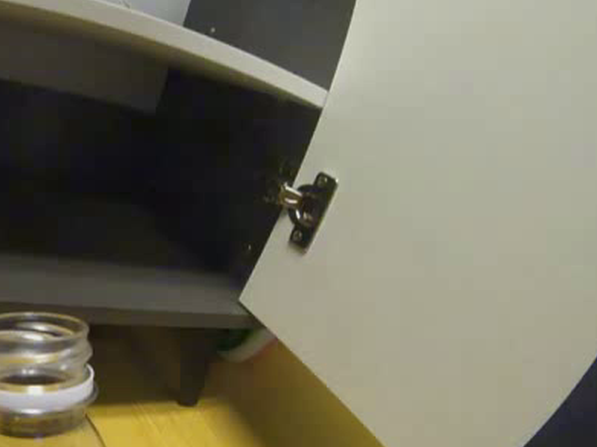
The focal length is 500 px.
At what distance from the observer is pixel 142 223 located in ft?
1.39

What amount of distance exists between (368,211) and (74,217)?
0.24 metres

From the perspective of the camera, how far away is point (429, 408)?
24.3 cm

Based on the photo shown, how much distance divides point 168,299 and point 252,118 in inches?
7.46

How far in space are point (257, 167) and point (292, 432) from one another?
0.858 ft

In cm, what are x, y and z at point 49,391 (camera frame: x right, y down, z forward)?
(-5.7, 4.7, 9.9)

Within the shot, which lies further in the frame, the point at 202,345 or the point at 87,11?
the point at 202,345

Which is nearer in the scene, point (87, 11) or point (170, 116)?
point (87, 11)

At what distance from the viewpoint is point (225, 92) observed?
0.44 m

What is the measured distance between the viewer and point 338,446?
0.43 metres

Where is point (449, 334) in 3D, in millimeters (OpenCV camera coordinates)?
(87, 59, 249)

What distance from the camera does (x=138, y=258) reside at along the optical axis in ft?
1.13

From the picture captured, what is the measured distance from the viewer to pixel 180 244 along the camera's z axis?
0.41 m

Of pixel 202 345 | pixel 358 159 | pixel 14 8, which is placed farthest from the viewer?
pixel 202 345

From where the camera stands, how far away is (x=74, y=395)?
0.10 metres

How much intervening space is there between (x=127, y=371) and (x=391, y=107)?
0.32 metres

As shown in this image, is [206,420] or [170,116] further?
[170,116]

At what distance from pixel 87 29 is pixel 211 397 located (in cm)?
34.5

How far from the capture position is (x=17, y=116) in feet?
1.37

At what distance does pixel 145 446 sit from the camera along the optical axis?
0.31 m

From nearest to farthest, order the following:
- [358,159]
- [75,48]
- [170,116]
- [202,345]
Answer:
[358,159], [202,345], [75,48], [170,116]

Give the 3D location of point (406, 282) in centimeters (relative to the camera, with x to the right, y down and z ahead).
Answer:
(6.4, 3.4, 27.3)

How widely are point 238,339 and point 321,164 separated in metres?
0.22
